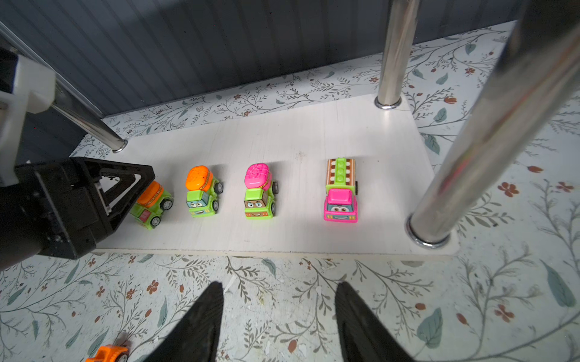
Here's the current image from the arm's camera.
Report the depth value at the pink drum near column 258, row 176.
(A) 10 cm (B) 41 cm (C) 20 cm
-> C
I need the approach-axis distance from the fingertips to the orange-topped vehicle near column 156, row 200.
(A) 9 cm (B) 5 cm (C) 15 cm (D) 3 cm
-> C
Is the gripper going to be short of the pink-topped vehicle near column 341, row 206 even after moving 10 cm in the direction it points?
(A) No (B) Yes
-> A
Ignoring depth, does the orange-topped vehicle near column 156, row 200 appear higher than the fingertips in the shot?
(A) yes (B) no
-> A
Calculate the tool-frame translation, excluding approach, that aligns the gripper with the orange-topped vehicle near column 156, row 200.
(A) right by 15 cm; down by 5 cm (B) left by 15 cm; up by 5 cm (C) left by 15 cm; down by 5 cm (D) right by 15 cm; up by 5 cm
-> C
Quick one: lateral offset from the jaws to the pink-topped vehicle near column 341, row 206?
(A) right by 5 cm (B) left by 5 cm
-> A
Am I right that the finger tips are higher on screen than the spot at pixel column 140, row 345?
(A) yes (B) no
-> A
